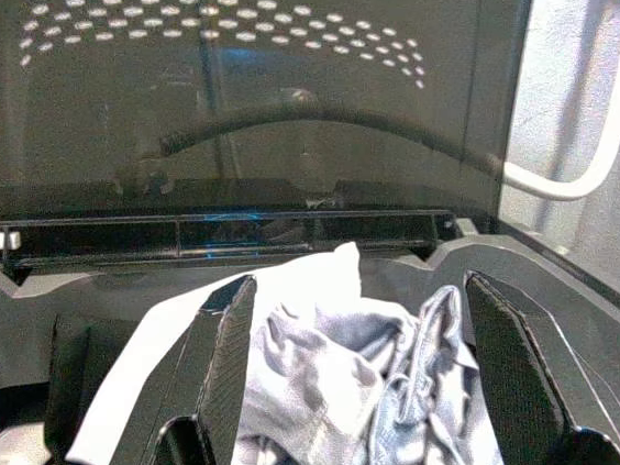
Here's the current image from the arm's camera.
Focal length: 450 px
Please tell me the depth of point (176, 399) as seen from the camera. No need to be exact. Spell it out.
Seven centimetres.
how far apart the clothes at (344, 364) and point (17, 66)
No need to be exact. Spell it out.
Twenty-seven centimetres.
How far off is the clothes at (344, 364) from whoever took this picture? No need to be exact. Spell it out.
Twenty-two centimetres.
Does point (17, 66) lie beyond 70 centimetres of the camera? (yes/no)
No.
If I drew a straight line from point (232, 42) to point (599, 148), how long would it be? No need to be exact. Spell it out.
Forty-four centimetres.
